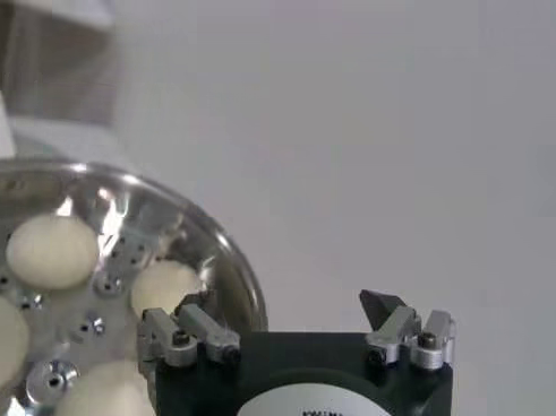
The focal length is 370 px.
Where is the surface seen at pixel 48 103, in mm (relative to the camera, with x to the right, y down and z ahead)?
(-694, -316, 1103)

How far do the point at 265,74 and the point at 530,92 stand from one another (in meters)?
0.33

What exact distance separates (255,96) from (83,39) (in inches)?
25.10

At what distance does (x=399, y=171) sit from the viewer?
1.382 feet

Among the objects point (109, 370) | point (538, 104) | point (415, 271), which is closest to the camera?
point (109, 370)

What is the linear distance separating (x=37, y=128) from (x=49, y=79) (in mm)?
477

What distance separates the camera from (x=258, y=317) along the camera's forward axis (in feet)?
1.13

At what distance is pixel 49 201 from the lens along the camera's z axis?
0.38 meters

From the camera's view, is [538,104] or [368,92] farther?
[368,92]

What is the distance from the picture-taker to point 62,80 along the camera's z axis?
102.2 centimetres

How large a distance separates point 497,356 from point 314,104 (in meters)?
0.35

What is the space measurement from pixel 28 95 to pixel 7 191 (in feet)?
3.51

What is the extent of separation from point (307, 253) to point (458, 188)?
0.704ft

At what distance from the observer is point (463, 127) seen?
0.37m

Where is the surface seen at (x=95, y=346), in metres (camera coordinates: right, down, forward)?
(-0.161, 0.122, 0.322)

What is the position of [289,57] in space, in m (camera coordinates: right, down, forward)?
(0.015, -0.208, 0.512)

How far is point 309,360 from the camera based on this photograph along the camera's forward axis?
0.491ft

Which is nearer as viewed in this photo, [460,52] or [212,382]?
[212,382]

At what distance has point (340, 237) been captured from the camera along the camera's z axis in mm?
479

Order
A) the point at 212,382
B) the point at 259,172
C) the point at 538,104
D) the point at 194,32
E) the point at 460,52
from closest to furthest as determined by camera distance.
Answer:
1. the point at 212,382
2. the point at 538,104
3. the point at 460,52
4. the point at 259,172
5. the point at 194,32

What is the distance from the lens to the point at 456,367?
1.296 feet

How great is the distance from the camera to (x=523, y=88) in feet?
1.11

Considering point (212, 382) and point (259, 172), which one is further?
point (259, 172)
